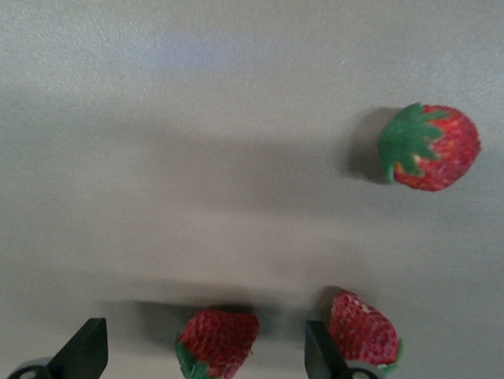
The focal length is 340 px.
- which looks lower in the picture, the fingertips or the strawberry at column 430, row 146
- the fingertips
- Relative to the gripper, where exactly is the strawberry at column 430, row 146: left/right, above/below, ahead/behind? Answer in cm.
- 7.7cm to the right, then 8.5cm up, then 4.2cm back
